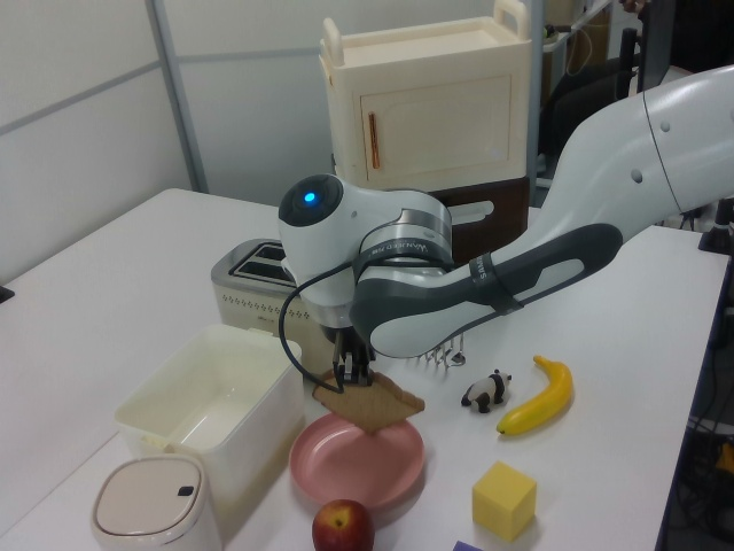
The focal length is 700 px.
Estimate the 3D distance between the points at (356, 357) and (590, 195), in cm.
38.4
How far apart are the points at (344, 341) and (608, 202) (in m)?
0.372
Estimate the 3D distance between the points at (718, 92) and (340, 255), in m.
0.362
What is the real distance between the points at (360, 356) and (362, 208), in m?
0.259
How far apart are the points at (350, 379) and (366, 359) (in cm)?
4.7
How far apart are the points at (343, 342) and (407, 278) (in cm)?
21.9
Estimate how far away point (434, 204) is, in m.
0.711
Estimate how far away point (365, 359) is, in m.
0.898
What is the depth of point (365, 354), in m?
0.890
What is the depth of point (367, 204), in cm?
68.8
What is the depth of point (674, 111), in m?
0.556
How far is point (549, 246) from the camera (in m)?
0.589
